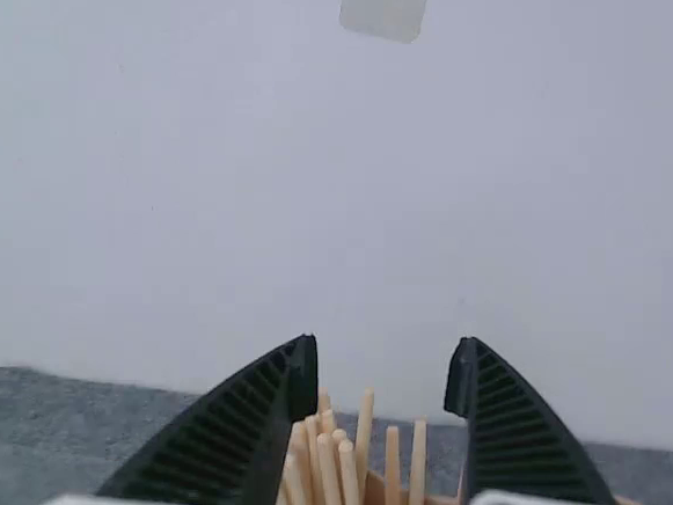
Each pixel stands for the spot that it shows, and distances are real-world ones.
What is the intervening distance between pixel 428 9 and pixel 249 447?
33.8 centimetres

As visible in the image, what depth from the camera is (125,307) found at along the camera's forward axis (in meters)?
0.478

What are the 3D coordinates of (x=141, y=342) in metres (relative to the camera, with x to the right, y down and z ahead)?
(-0.179, 0.083, 0.492)

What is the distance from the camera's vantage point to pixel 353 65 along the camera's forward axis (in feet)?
1.217

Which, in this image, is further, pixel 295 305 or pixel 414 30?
pixel 295 305

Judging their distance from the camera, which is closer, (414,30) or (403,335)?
(414,30)

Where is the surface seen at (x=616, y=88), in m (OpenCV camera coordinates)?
(0.197, -0.115, 0.361)

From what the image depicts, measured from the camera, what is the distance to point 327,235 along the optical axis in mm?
427

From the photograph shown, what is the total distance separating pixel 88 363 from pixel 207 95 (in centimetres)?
28.6

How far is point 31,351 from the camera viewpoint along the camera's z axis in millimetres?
508

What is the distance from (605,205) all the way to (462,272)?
12.0 cm

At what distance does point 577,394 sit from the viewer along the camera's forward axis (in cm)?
46.9

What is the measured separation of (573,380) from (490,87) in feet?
0.891

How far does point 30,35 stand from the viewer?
15.11 inches

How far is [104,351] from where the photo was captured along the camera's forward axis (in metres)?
0.500

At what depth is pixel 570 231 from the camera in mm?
406

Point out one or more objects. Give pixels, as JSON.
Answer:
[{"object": "chopsticks", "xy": [346, 458]}]
